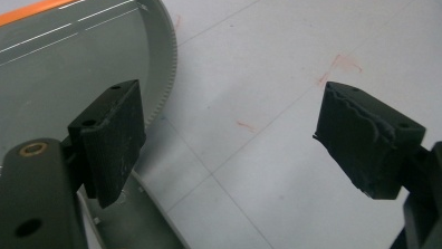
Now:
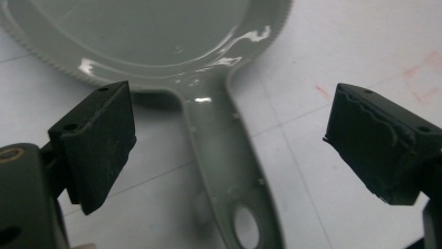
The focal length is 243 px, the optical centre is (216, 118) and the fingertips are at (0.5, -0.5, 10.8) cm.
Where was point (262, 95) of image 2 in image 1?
[186, 150]
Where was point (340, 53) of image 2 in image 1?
[252, 83]
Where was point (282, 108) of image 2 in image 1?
[210, 156]
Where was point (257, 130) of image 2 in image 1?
[188, 187]
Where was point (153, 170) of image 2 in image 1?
out of view
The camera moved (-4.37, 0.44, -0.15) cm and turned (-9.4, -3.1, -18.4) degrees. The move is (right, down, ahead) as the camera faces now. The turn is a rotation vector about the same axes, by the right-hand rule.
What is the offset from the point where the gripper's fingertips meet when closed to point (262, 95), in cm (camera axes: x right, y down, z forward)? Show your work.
Match in image 1: (186, 150)
Lens distortion: small
With the camera's turn undone = (186, 150) rotated by (9.4, 3.1, 18.4) degrees = (197, 102)
Shift in x = 197 - 262 = -65 px
Pixels from centre = 197 - 216 = -19 px
Depth = (focal length * move right - pixels from centre * move ahead) / shift = (243 * (-4.37) - (-19) * (-0.15)) / (-65) = (-1061.91 - 2.85) / (-65) = -1064.76 / (-65) = 16.4 cm
Right of the camera = (x - centre x) * depth / focal length = (262 - 216) * 16.4 / 243 = 3.1 cm
Down from the camera = (y - centre y) * depth / focal length = (95 - 118) * 16.4 / 243 = -1.6 cm
From the fingertips = (right, down, depth) - fingertips = (3.1, -1.6, 16.4) - (0.5, -0.5, 10.8) = (2.6, -1.1, 5.6) cm
Is that point where the fingertips would close? no
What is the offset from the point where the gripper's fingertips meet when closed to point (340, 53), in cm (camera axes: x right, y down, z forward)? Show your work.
Match in image 1: (252, 83)
Lens distortion: small
With the camera's turn undone = (252, 83) rotated by (9.4, 3.1, 18.4) degrees = (283, 57)
Shift in x = 283 - 340 = -57 px
Pixels from centre = 283 - 216 = 67 px
Depth = (focal length * move right - pixels from centre * move ahead) / shift = (243 * (-4.37) - 67 * (-0.15)) / (-57) = (-1061.91 - (-10.05)) / (-57) = -1051.86 / (-57) = 18.5 cm
Right of the camera = (x - centre x) * depth / focal length = (340 - 216) * 18.5 / 243 = 9.4 cm
Down from the camera = (y - centre y) * depth / focal length = (53 - 118) * 18.5 / 243 = -4.9 cm
From the fingertips = (right, down, depth) - fingertips = (9.4, -4.9, 18.5) - (0.5, -0.5, 10.8) = (8.9, -4.4, 7.7) cm
Is that point where the fingertips would close? no
